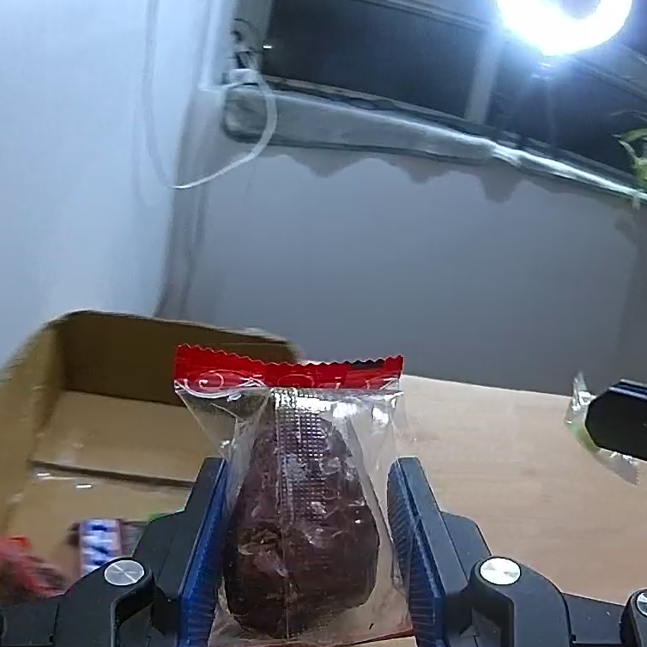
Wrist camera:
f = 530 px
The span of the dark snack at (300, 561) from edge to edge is 2.8 cm.
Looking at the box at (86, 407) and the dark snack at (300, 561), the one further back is the box.
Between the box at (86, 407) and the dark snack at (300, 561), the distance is 27.6 cm.
